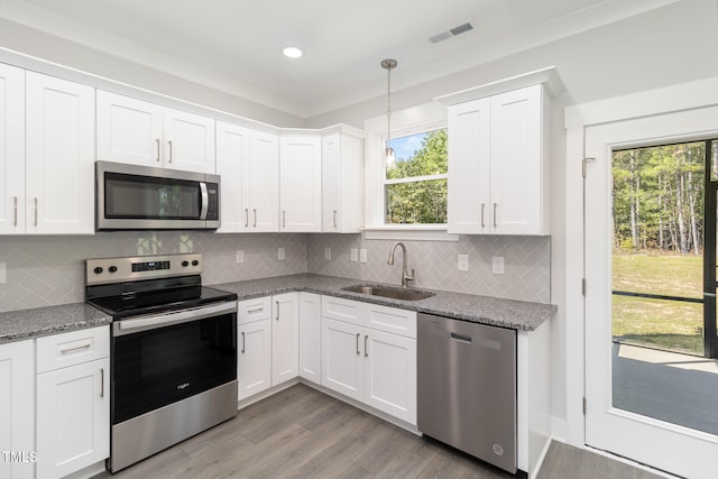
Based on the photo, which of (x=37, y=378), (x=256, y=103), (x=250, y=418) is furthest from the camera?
(x=256, y=103)

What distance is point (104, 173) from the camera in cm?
218

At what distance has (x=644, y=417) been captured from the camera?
6.86 ft

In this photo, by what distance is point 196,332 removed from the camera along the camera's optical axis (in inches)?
92.6

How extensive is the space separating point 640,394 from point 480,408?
103 cm

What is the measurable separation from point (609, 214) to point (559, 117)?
0.73m

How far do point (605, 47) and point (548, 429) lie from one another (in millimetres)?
2516

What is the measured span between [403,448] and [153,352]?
5.65ft

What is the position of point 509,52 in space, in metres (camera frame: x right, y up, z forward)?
(1.12, 1.39, 2.54)

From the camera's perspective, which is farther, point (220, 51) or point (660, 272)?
point (220, 51)

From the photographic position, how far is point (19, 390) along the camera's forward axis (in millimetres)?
1705

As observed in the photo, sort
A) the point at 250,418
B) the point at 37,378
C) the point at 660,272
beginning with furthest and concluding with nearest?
the point at 250,418, the point at 660,272, the point at 37,378

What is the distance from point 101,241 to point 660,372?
3.82 meters

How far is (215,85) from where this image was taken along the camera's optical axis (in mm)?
3148

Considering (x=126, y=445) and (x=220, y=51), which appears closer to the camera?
(x=126, y=445)

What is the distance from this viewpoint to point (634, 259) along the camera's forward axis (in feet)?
7.08

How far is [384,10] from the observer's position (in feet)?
7.25

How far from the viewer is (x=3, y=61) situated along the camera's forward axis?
6.07 feet

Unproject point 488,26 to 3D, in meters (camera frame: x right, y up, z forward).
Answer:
(0.90, 1.48, 2.37)

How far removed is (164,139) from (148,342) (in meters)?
1.42

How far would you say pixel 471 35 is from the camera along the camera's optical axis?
2.48 m

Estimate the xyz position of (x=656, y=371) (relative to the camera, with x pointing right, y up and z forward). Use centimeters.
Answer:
(183, -81, 210)

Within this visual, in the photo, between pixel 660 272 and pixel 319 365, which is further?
pixel 319 365
